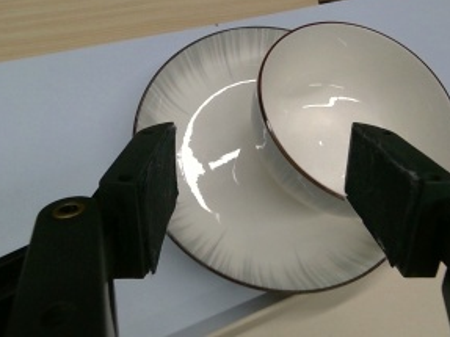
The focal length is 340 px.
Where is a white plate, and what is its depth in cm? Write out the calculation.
Location: (284, 246)
Endpoints: (189, 45), (297, 291)
Apparent size = √((297 - 189)² + (291 - 45)²) = 269 px
Actual size ≈ 16.8 cm
Depth = focal length × actual size / apparent size = 340 × 16.8 / 269 = 21.2 cm
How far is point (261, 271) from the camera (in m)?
0.187
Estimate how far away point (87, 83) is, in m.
0.245
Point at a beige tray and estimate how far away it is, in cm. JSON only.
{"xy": [388, 304], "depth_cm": 20.5}
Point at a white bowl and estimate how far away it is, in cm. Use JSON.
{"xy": [342, 76], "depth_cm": 22.1}
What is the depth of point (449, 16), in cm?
33.6
